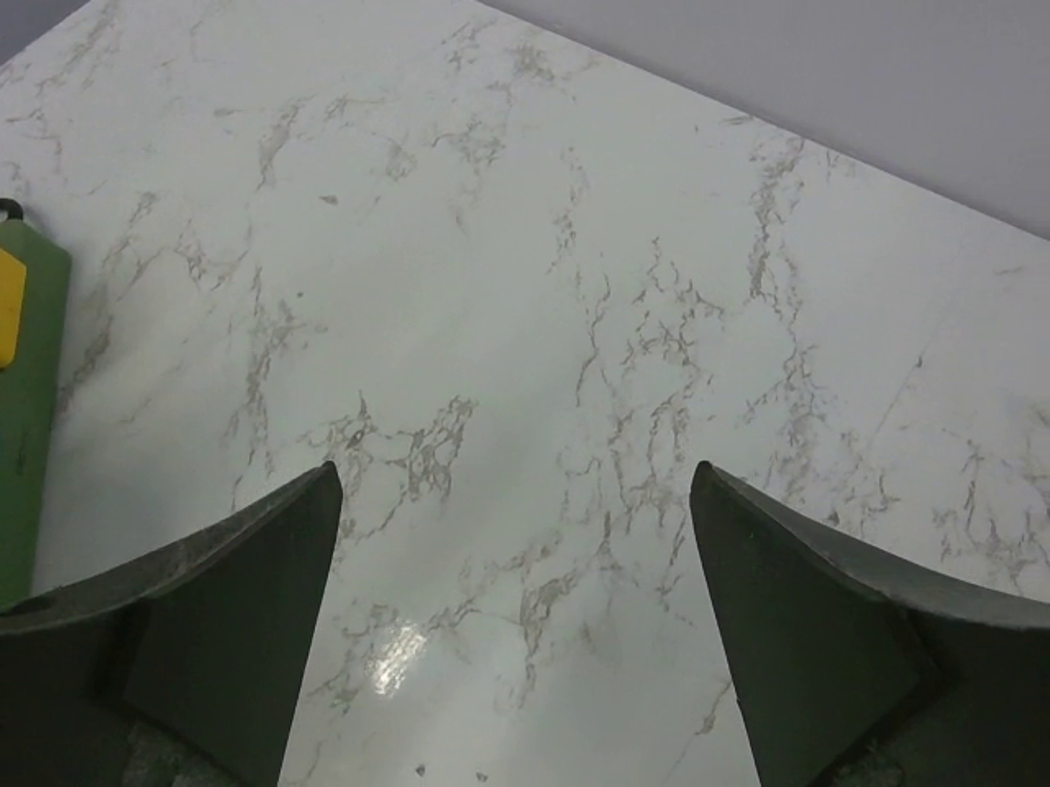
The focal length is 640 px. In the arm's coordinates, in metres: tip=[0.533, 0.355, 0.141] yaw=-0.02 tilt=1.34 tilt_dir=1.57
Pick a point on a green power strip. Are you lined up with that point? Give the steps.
Green power strip: at (30, 376)
Going straight down, the gripper lands at: (542, 585)
Offset right in the picture ≈ -0.243 m
Offset up in the picture ≈ 0.099 m
Picture right, in the arm's axes = (cos(yaw), sin(yaw)) = (cos(-0.02), sin(-0.02)) = (1.000, -0.020)
Picture up, in the arm's axes = (-sin(yaw), cos(yaw)) = (0.020, 1.000)
Move = offset right * picture right + offset up * picture up = -0.243 * (1.000, -0.020) + 0.099 * (0.020, 1.000) = (-0.241, 0.104) m
New position = tip + move = (0.533, 0.355) + (-0.241, 0.104) = (0.292, 0.459) m
Distance to move = sqrt((-0.241)^2 + 0.104^2) = 0.262 m
Lined up (within 0.02 m)? 0.262 >= 0.02, so no
